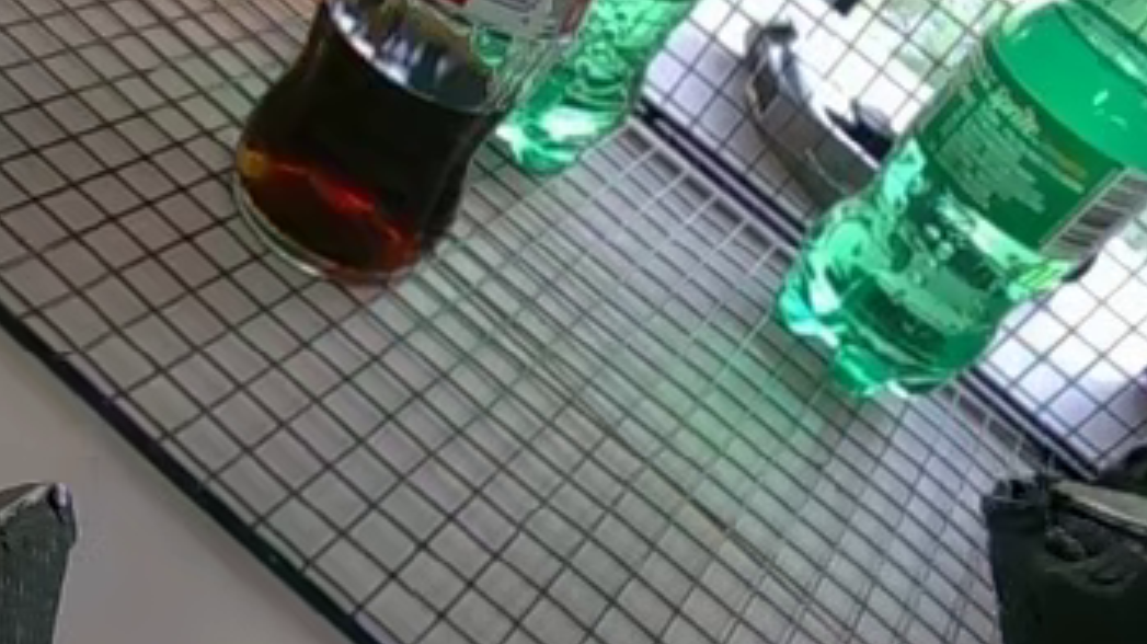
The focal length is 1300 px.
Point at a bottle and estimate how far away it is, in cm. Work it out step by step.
Pixel: (1082, 100)
Opposite edges: (975, 48), (1140, 213)
Size in pixels = √((1140 - 975)² + (213 - 48)²) = 233 px
Actual size ≈ 6.0 cm
Depth = focal length × actual size / size in pixels = 1300 × 6.0 / 233 = 33.5 cm
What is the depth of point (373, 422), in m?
0.281
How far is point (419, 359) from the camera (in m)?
0.304
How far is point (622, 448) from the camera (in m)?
0.317
